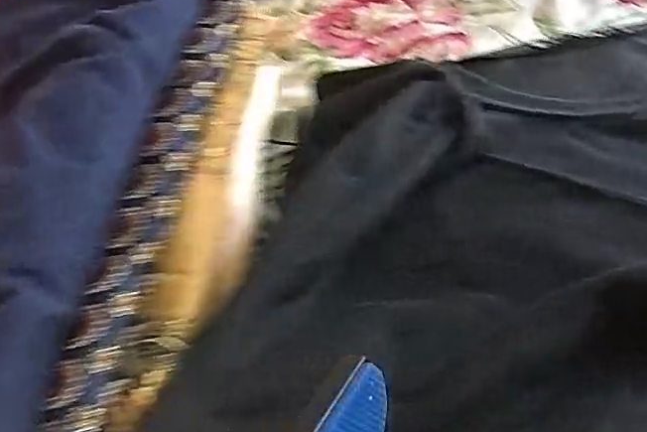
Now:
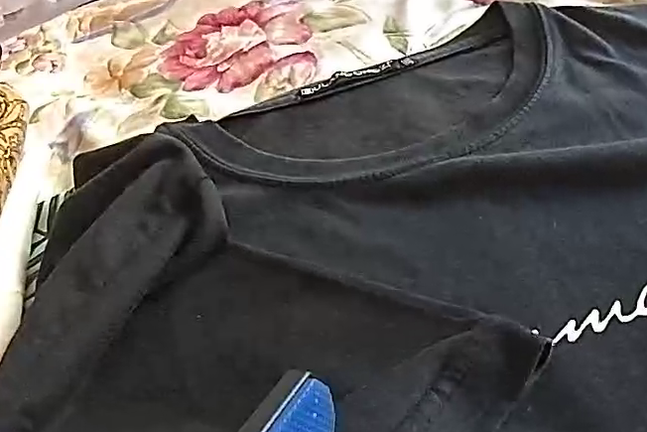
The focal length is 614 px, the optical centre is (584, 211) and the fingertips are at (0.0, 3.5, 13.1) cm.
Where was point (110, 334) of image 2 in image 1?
[382, 215]
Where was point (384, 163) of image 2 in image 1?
[621, 105]
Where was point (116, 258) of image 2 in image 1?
[388, 153]
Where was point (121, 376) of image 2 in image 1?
[393, 251]
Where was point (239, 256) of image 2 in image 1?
[499, 165]
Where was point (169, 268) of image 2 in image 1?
[437, 168]
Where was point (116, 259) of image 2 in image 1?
[388, 154]
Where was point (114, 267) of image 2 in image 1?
[387, 160]
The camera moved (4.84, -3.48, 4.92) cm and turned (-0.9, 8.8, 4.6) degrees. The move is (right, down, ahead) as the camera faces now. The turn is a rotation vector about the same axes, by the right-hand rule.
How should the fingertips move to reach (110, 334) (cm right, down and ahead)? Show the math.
Same point in image 1: (382, 215)
Lens distortion: too large to triangulate
Estimated depth ≈ 15.2 cm
Right of the camera ≈ -15.4 cm
Down from the camera ≈ 4.0 cm
From the fingertips = (right, down, depth) − fingertips = (-15.4, 4.0, 15.2) − (0.0, 3.5, 13.1) = (-15.4, 0.5, 2.1) cm
Between the fingers? no
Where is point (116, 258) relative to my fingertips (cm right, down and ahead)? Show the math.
Same point in image 1: (388, 153)
Lens distortion: too large to triangulate
Estimated depth ≈ 16.5 cm
Right of the camera ≈ -16.1 cm
Down from the camera ≈ 1.6 cm
From the fingertips = (right, down, depth) − fingertips = (-16.1, 1.6, 16.5) − (0.0, 3.5, 13.1) = (-16.1, -1.9, 3.4) cm
Between the fingers? no
